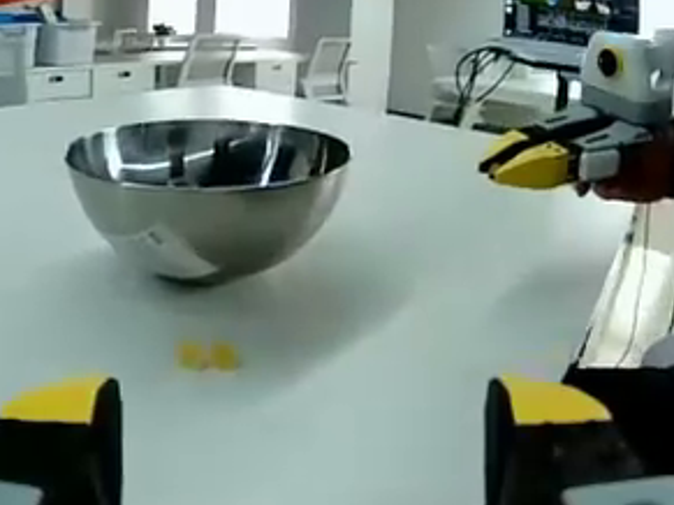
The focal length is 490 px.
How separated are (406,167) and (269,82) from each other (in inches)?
115.76

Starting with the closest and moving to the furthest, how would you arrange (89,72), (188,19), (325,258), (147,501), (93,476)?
(93,476) → (147,501) → (325,258) → (89,72) → (188,19)

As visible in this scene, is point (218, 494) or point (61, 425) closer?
point (61, 425)

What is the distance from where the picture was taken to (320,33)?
14.576ft

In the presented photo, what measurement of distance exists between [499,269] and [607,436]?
31.2 centimetres

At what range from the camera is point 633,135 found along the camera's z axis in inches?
12.27

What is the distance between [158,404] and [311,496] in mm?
87

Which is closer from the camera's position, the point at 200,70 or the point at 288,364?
the point at 288,364

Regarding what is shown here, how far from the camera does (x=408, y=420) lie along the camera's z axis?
0.23m

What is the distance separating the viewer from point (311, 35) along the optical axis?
4521 mm

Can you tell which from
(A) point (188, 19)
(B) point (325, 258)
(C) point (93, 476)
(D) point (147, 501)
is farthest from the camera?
(A) point (188, 19)

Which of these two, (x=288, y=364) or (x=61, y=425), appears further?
(x=288, y=364)

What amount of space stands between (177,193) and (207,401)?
10.6 centimetres

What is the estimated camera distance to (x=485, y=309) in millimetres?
325

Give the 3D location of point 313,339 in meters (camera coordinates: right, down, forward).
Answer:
(-0.013, 0.051, 0.284)

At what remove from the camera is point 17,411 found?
8.0 cm

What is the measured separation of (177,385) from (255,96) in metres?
1.10

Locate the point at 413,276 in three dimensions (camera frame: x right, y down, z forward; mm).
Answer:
(57, 19, 365)

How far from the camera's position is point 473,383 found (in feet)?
0.83

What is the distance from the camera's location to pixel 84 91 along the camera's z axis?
2.26 metres

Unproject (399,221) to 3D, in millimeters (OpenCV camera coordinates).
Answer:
(60, -29, 467)

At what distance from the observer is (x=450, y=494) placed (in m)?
0.18

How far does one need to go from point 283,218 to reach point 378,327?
0.09 m
